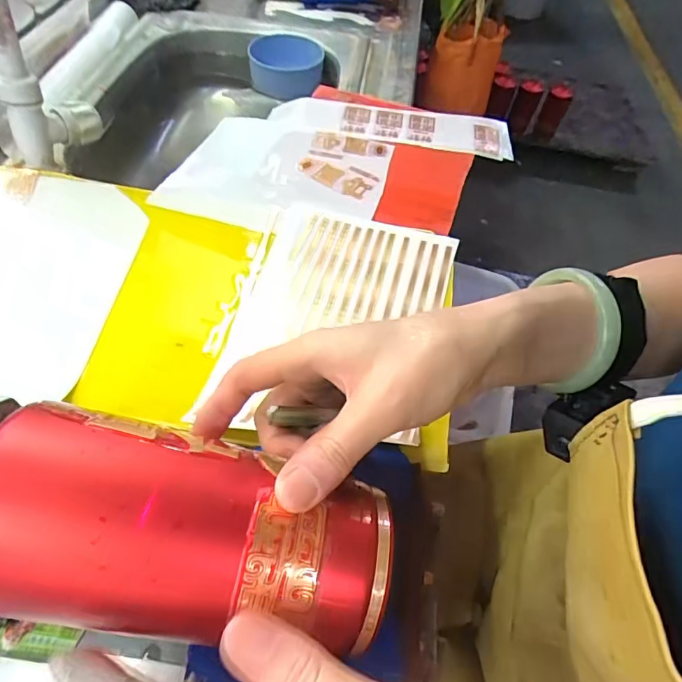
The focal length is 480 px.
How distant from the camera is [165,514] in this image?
0.196m

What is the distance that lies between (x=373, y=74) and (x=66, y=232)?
20.52 inches

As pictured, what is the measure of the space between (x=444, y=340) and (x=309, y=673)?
13.5 centimetres

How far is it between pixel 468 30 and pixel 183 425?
1.133 metres

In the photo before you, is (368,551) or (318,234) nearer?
(368,551)

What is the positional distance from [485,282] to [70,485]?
3.369ft

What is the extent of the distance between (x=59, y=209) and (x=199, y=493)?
15.34 inches

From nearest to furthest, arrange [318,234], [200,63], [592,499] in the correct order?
[592,499] < [318,234] < [200,63]

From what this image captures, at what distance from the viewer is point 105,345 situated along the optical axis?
0.374 metres

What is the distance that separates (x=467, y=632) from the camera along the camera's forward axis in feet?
1.153

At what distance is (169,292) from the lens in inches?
16.02

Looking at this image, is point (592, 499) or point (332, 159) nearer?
point (592, 499)

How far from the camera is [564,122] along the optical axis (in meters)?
2.051

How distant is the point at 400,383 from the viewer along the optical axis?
7.93 inches

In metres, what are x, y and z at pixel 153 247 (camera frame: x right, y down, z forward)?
(-0.171, -0.085, 0.436)

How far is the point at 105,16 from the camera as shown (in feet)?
2.293

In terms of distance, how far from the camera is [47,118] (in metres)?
0.470

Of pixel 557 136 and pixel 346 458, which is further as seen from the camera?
pixel 557 136

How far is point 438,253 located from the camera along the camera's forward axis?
1.479ft

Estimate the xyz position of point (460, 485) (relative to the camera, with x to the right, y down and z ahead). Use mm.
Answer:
(101, 123, 407)

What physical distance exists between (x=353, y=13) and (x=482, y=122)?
1.290 ft

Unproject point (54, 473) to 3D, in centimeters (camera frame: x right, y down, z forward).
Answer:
(-11.5, 5.3, 19.2)

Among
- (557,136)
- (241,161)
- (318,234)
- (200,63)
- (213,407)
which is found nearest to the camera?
(213,407)
